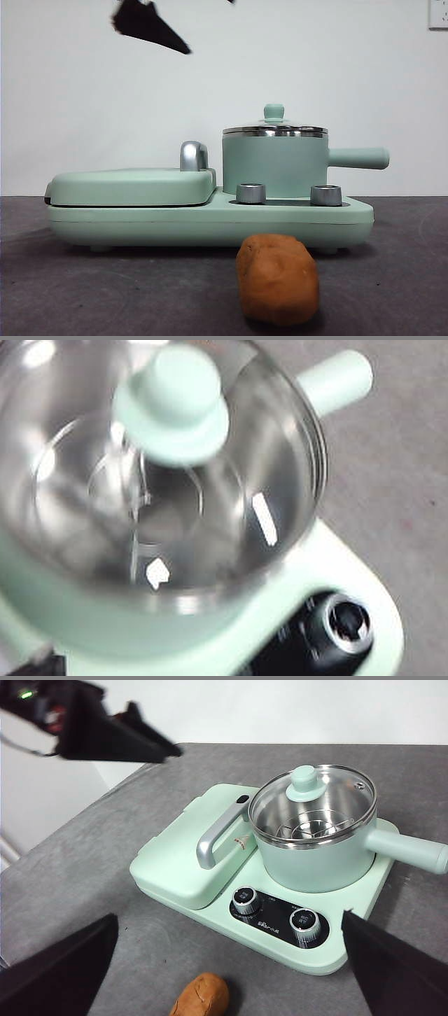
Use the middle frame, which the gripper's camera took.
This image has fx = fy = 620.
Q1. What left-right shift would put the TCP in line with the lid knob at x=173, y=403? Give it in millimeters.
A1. About 48 mm left, I think.

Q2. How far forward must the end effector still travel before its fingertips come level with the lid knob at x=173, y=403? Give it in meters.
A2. Around 0.141 m forward.

